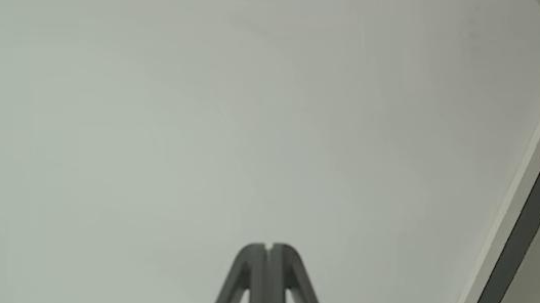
<question>I'd like the distance from the camera to point (532, 53).
A) 1201 mm
B) 330 mm
C) 629 mm
D) 173 mm</question>
<answer>C</answer>
<question>I'd like the distance from the camera to point (490, 141).
A) 2675 mm
B) 1334 mm
C) 666 mm
D) 332 mm</question>
<answer>C</answer>
<question>I'd like the distance from the camera to point (78, 20).
A) 901 mm
B) 1361 mm
C) 596 mm
D) 395 mm</question>
<answer>C</answer>
<question>I'd like the distance from the camera to point (194, 4).
A) 596 mm
B) 378 mm</question>
<answer>A</answer>
<question>I'd like the distance from the camera to point (416, 3).
A) 606 mm
B) 1103 mm</question>
<answer>A</answer>
